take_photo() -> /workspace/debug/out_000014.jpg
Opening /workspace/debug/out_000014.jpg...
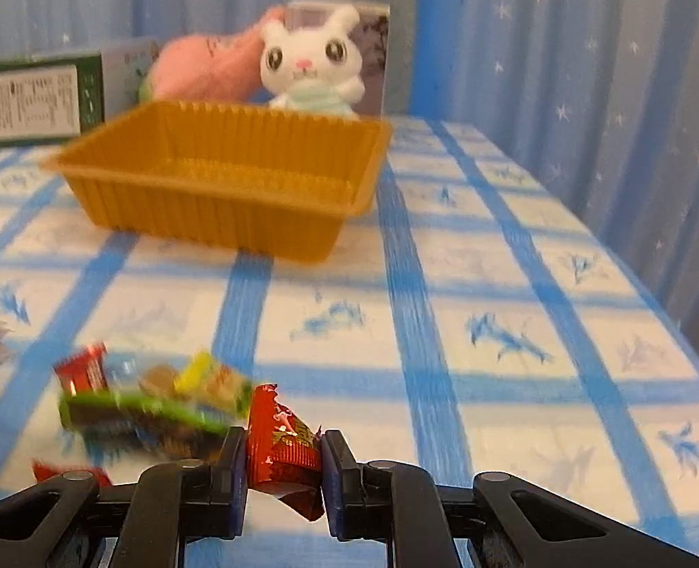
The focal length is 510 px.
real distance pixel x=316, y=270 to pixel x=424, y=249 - 4 inches.
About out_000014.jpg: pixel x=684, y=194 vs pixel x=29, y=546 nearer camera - Pixel x=29, y=546.
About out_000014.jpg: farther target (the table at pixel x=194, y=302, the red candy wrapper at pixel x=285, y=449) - The table.
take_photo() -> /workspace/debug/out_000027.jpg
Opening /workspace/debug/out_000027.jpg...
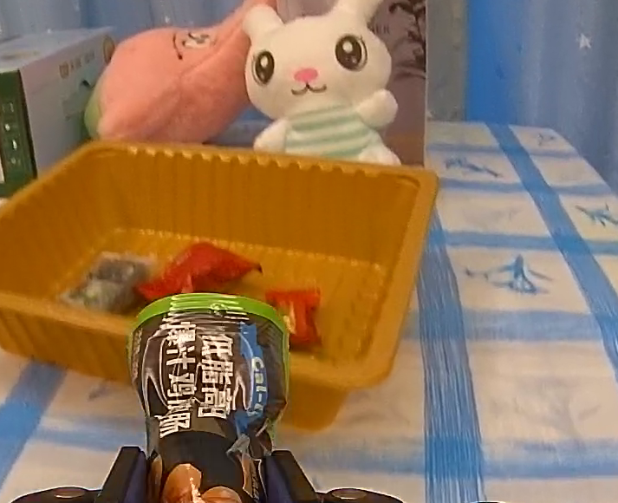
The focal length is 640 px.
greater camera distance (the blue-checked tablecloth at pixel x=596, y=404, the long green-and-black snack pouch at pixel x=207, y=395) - The blue-checked tablecloth.
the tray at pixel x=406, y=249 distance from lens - 14 inches.
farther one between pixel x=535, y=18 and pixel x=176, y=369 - Pixel x=535, y=18.
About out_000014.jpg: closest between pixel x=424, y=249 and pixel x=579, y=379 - Pixel x=579, y=379.
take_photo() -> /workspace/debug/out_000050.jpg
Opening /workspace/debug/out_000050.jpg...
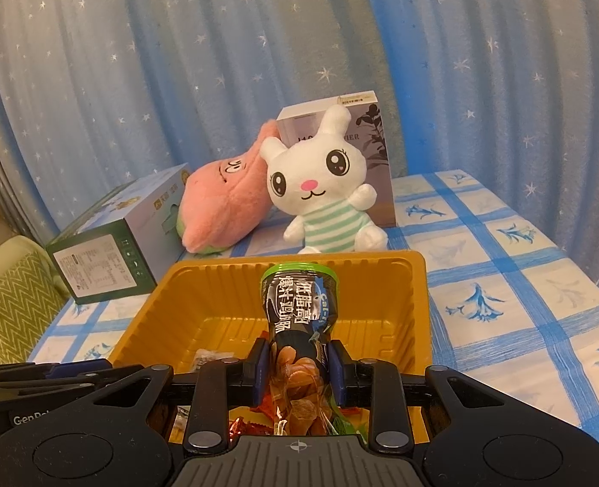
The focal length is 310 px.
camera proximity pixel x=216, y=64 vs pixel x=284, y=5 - Pixel x=284, y=5.
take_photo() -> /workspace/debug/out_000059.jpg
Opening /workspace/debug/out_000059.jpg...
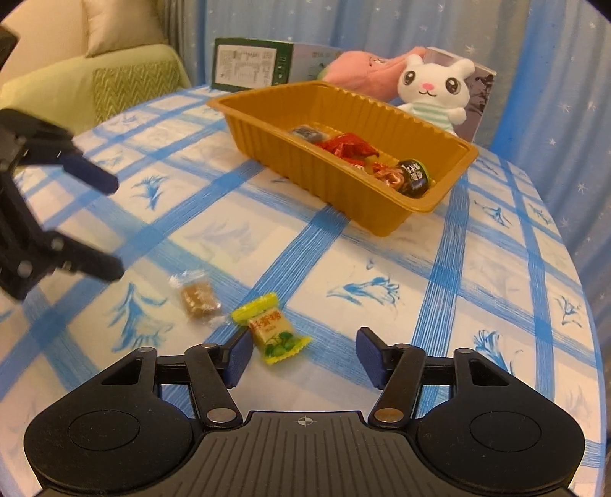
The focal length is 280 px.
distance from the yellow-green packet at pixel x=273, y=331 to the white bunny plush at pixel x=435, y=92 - 17 inches.
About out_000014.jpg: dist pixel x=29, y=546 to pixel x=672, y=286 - 45 inches.
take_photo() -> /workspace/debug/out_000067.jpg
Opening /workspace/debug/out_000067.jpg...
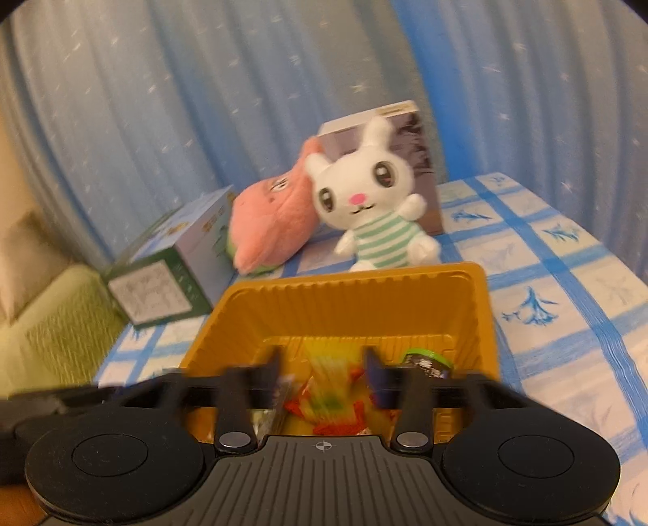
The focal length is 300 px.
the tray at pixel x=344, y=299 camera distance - 12 inches.
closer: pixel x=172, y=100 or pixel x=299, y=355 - Pixel x=299, y=355.
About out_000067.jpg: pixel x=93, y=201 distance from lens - 37 inches.
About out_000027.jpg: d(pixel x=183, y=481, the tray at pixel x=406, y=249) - 10 inches.
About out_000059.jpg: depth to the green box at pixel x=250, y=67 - 19 inches.
